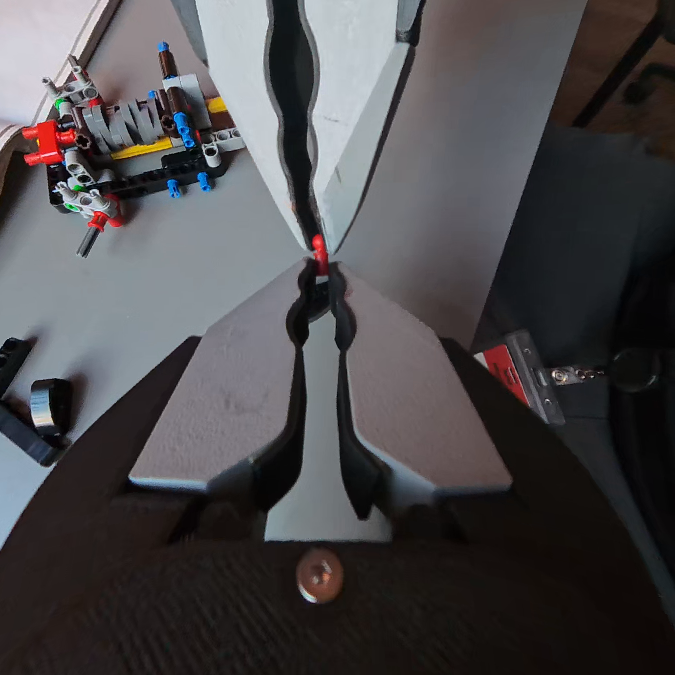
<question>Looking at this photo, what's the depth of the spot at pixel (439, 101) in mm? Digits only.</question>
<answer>218</answer>
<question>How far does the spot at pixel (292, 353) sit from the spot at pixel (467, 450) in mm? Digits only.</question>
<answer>42</answer>
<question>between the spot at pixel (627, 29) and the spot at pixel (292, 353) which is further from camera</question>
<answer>spot at pixel (627, 29)</answer>
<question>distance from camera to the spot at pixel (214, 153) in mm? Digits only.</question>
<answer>195</answer>
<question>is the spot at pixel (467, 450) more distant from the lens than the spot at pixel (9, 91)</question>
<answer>no</answer>
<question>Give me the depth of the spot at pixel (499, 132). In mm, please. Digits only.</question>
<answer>214</answer>
